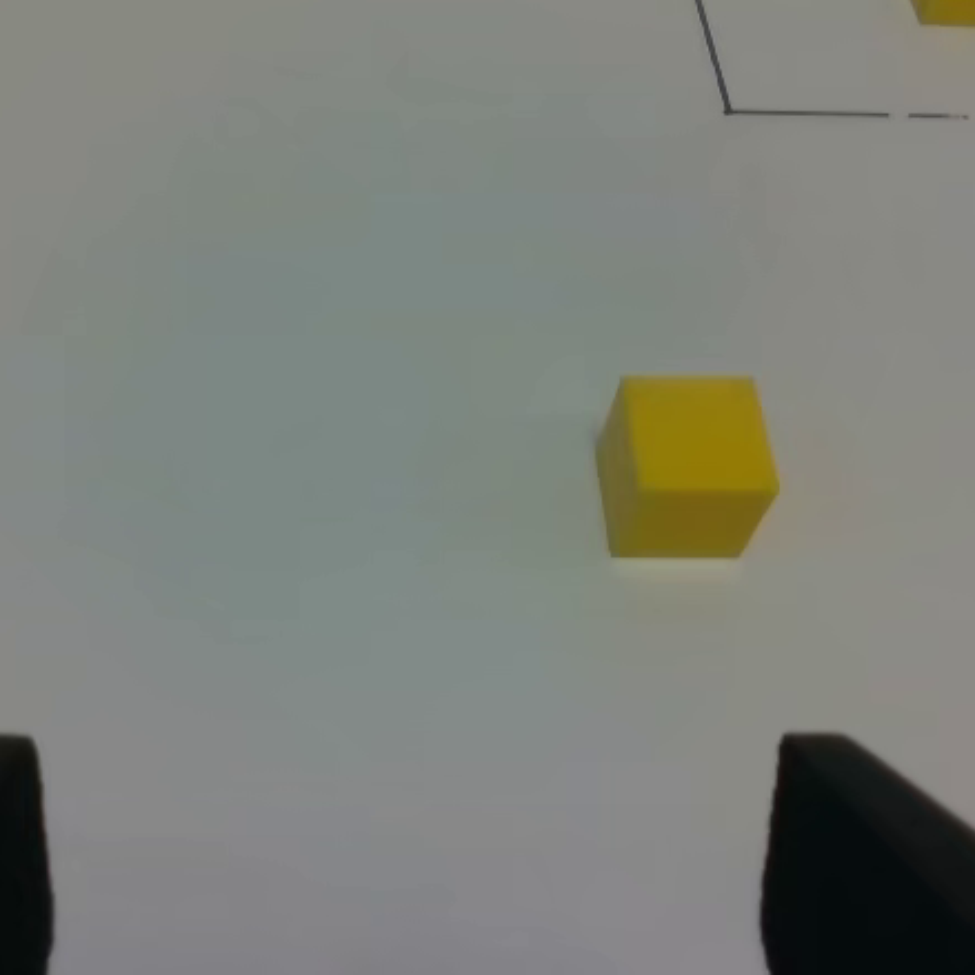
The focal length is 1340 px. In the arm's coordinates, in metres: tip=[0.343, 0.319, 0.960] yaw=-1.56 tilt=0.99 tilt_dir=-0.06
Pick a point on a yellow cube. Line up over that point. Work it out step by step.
Yellow cube: at (687, 465)
Where the gripper would land: below the picture
Gap right in the picture: about 0.101 m
Gap up in the picture: about 0.156 m
Picture right, in the arm's axes = (cos(yaw), sin(yaw)) = (cos(-1.56), sin(-1.56)) = (0.011, -1.000)
Picture up, in the arm's axes = (-sin(yaw), cos(yaw)) = (1.000, 0.011)
Move = gap right * picture right + gap up * picture up = 0.101 * (0.011, -1.000) + 0.156 * (1.000, 0.011) = (0.157, -0.099) m
Target = tip + move = (0.343, 0.319) + (0.157, -0.099) = (0.500, 0.220) m
Distance to move = sqrt(0.157^2 + (-0.099)^2) = 0.186 m
Lined up to begin with (within 0.02 m)? 0.186 >= 0.02, so no
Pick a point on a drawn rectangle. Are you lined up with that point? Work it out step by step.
Drawn rectangle: at (729, 112)
Where the gripper would land: below the picture
Gap right in the picture: about 0.155 m
Gap up in the picture: about 0.345 m
Picture right, in the arm's axes = (cos(yaw), sin(yaw)) = (cos(-1.56), sin(-1.56)) = (0.011, -1.000)
Picture up, in the arm's axes = (-sin(yaw), cos(yaw)) = (1.000, 0.011)
Move = gap right * picture right + gap up * picture up = 0.155 * (0.011, -1.000) + 0.345 * (1.000, 0.011) = (0.347, -0.151) m
Target = tip + move = (0.343, 0.319) + (0.347, -0.151) = (0.690, 0.168) m
Distance to move = sqrt(0.347^2 + (-0.151)^2) = 0.378 m
Lined up (within 0.02 m)? 0.378 >= 0.02, so no
